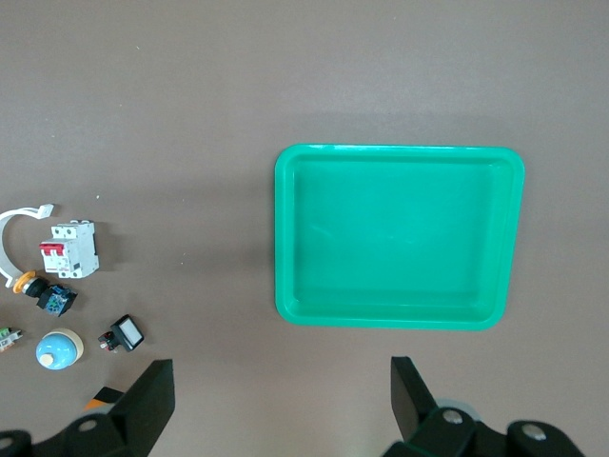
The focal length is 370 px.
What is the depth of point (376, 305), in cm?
56.3
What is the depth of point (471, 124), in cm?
49.8
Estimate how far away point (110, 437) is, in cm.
9.7
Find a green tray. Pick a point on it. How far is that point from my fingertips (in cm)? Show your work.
Where the fingertips would meet: at (282, 364), depth ≈ 16.4 cm
Green tray: at (396, 235), depth ≈ 53.9 cm
Ahead = object depth − fingertip depth = 53.9 − 16.4 = 37.5 cm
Right of the fingertips ≈ 14.2 cm
Down from the fingertips ≈ -5.2 cm
Straight-line distance = √(ahead² + right² + down²) = √(37.5² + 14.2² + (-5.2)²) = 40.4 cm
